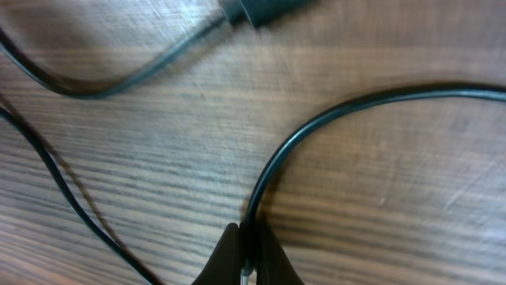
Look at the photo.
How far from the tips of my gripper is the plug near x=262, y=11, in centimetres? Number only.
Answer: 7.4
